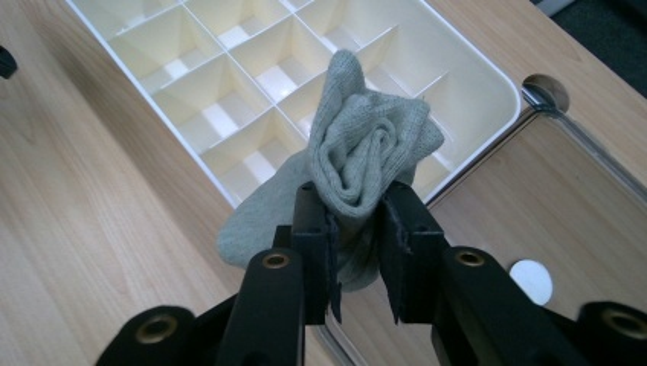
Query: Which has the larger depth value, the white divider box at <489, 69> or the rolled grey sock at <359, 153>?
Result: the white divider box
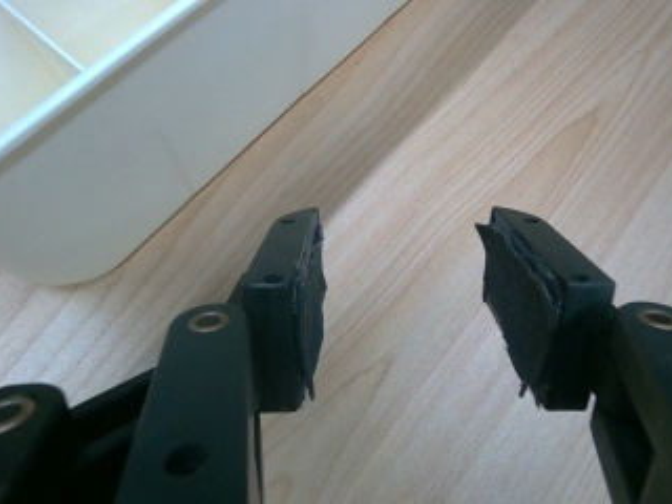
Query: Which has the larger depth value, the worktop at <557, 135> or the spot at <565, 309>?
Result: the worktop at <557, 135>
